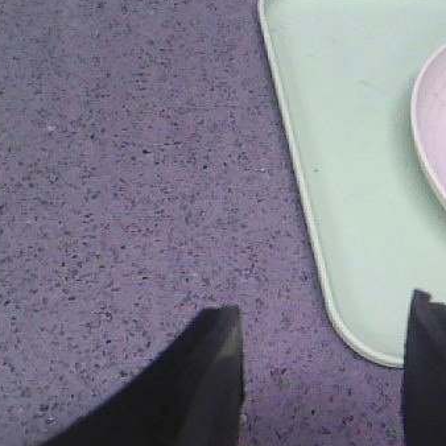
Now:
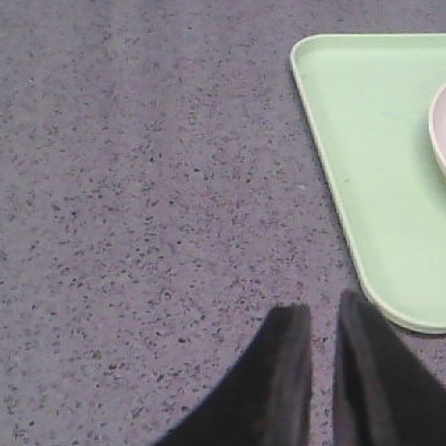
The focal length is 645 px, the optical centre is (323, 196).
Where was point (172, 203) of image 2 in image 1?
[115, 196]
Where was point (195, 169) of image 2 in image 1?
[144, 150]
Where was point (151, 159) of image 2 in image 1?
[92, 135]
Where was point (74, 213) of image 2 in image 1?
[0, 207]
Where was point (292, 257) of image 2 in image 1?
[251, 268]
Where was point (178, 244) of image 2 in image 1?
[122, 250]
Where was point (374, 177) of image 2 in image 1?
[346, 166]
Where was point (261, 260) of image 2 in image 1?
[217, 271]
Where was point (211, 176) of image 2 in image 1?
[162, 160]
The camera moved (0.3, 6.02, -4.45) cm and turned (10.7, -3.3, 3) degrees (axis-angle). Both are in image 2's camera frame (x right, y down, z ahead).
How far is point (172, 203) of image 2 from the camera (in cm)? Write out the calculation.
In image 1: (115, 196)
Lens distortion: small
Without the rotation = (115, 196) rotated by (-10.7, 3.3, -3) degrees = (155, 327)
Disparity in y = 327 - 203 = 124 px
Pixels from centre = 327 - 196 = 131 px
Depth = (focal length * move down - pixels from centre * move ahead) / disparity = (645 * 6.02 - 131 * (-4.45)) / 124 = (3882.9 - (-582.95)) / 124 = 4465.85 / 124 = 36.0 cm
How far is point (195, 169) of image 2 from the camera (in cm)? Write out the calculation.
In image 1: (144, 150)
Lens distortion: small
Without the rotation = (144, 150) rotated by (-10.7, 3.3, -3) degrees = (184, 279)
Disparity in y = 279 - 169 = 110 px
Pixels from centre = 279 - 196 = 83 px
Depth = (focal length * move down - pixels from centre * move ahead) / disparity = (645 * 6.02 - 83 * (-4.45)) / 110 = (3882.9 - (-369.35)) / 110 = 4252.25 / 110 = 38.7 cm
